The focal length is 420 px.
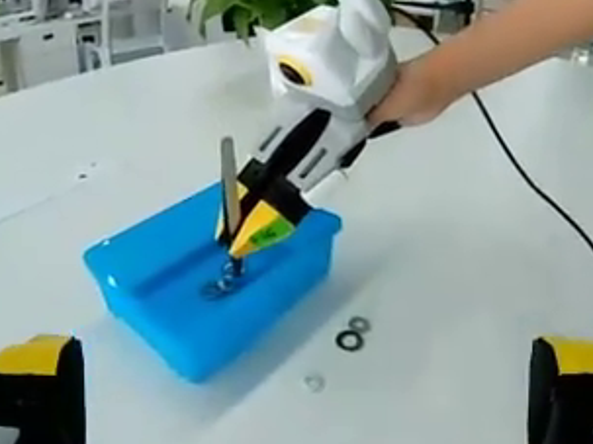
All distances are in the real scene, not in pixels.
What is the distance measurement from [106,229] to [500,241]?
392 millimetres

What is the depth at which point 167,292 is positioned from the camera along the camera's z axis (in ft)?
1.03

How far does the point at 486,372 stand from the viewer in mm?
253

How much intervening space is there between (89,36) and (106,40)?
1.330 ft

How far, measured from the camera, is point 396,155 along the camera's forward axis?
54.4 cm

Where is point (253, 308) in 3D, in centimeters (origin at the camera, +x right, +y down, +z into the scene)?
(-2.8, 5.7, 26.7)

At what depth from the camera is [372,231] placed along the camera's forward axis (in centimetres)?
39.6

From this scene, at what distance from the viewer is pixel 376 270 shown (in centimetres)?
35.0

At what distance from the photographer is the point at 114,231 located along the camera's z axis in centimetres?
38.1

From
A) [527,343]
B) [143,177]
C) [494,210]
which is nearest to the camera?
[527,343]

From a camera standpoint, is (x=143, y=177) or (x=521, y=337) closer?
(x=521, y=337)

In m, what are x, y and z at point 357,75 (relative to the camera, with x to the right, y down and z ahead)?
(0.039, -0.093, 0.249)

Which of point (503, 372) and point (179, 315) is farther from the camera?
point (179, 315)

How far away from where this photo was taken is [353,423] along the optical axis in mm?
229

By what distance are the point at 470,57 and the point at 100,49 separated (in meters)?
2.58

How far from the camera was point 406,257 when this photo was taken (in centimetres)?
36.3

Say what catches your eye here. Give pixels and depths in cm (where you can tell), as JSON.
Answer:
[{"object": "container", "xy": [171, 296], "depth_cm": 31.3}, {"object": "cable", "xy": [558, 210]}]

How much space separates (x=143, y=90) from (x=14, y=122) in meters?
0.28
